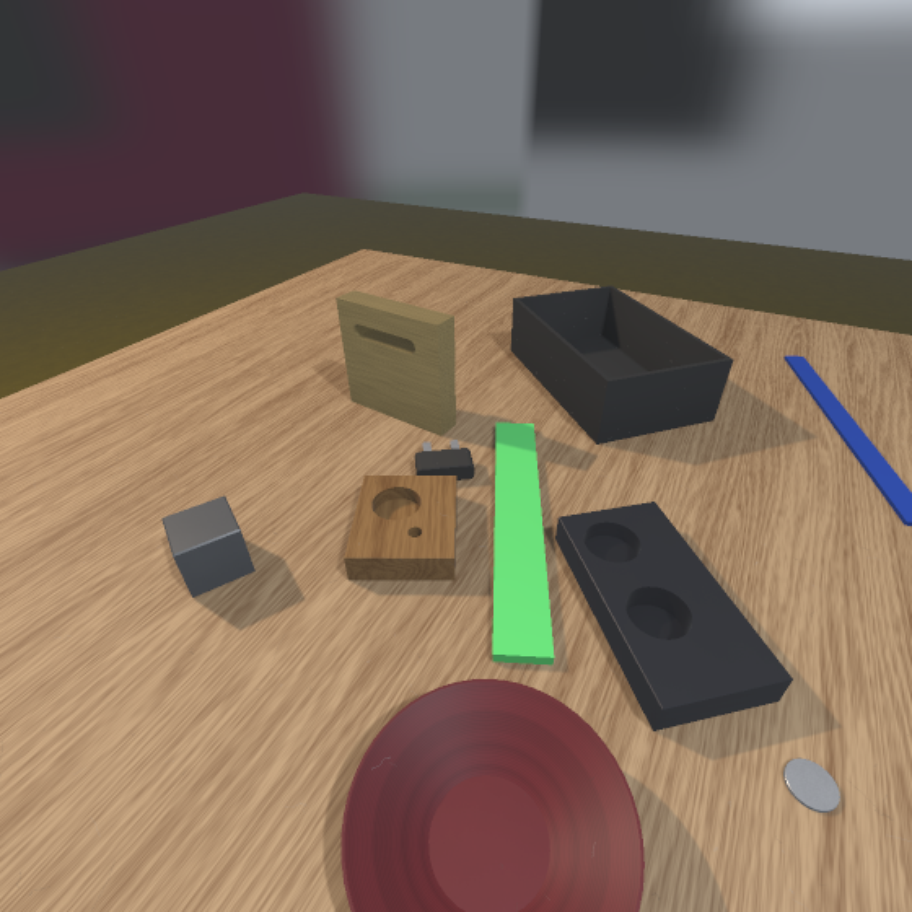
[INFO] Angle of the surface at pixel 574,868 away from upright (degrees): 51°
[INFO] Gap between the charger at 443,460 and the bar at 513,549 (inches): 0.6 inches
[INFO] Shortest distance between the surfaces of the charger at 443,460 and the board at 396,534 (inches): 0.5 inches
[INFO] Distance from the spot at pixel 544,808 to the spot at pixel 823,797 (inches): 4.6 inches
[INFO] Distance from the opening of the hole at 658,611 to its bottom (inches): 0.6 inches
